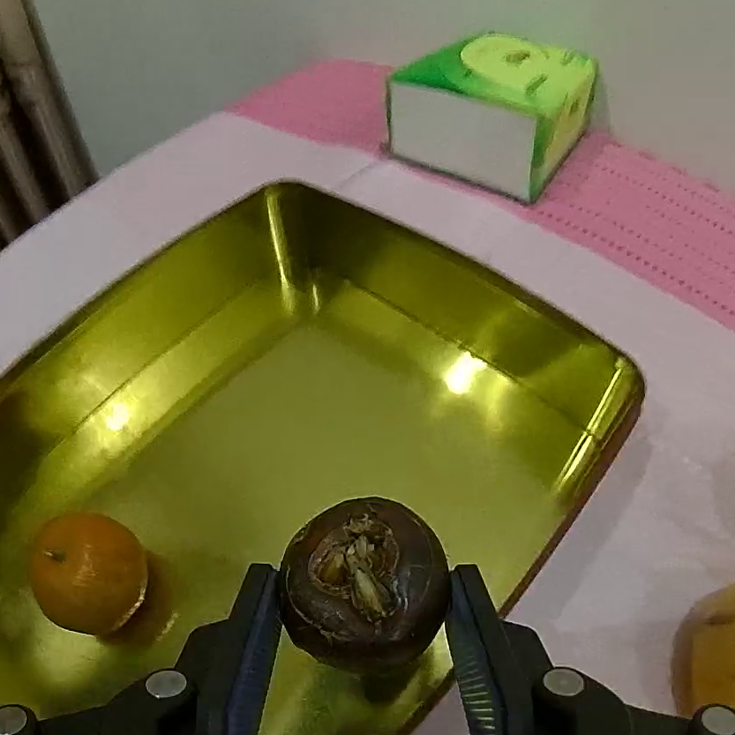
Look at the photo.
Prompt: Should the green tissue box at (494, 111) be slid right or left to be centred horizontally, assuming the camera doesn't move?
1) left
2) right
Response: 1

Prompt: Moving the dark brown fruit at (366, 569) horizontally to reach the green tissue box at (494, 111): right or left?
1) left
2) right
Response: 2

Prompt: Imagine someone sliding the green tissue box at (494, 111) over to the gold tin tray at (303, 355). Right or left, in the image?
1) left
2) right
Response: 1

Prompt: Looking at the dark brown fruit at (366, 569), would the gold tin tray at (303, 355) have to come closer to the camera or go farther from it to end up there?
1) closer
2) farther
Response: 1

Prompt: Do you think the dark brown fruit at (366, 569) is too wide for the gripper fingers if they open to 2 cm?
1) No
2) Yes
Response: 2

Prompt: Select up or down. In the frame, which way is the green tissue box at (494, 111) from the gold tin tray at (303, 355)?
1) down
2) up
Response: 2

Prompt: The green tissue box at (494, 111) is where the dark brown fruit at (366, 569) needs to go. Does it have to move closer to the camera or farther from the camera?
1) farther
2) closer
Response: 1

